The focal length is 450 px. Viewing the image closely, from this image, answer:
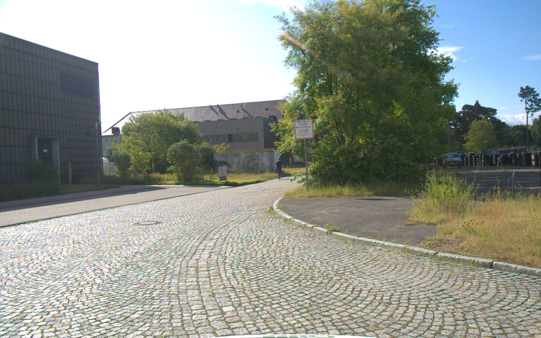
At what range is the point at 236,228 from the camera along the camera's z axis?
10.8m

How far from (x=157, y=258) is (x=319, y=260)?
2.73m

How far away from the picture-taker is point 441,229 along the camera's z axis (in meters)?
7.89

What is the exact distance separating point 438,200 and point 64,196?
2038 cm

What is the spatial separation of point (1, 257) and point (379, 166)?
14.0 meters

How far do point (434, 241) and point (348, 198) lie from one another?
8.61m

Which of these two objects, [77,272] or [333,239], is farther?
[333,239]

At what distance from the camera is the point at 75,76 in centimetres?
3783

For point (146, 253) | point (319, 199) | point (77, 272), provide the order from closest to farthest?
point (77, 272) < point (146, 253) < point (319, 199)

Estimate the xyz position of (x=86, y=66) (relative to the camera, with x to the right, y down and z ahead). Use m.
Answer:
(-16.30, -8.21, 39.25)

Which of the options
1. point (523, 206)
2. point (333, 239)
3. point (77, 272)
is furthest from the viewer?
point (523, 206)

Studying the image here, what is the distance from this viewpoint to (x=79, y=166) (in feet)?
124

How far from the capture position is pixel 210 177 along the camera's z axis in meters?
39.3

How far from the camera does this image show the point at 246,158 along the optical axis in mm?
47176

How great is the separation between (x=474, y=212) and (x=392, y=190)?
7.38 metres

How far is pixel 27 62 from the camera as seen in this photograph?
1294 inches

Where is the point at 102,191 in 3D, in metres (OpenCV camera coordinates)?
(-10.22, 1.45, 27.04)

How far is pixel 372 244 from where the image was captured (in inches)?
316

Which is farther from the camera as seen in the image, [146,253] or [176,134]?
[176,134]

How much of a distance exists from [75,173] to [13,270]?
3271 centimetres

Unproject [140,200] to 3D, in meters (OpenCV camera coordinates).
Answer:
(-6.18, 1.49, 20.93)

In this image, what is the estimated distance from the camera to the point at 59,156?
115 ft

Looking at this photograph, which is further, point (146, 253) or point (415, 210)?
point (415, 210)
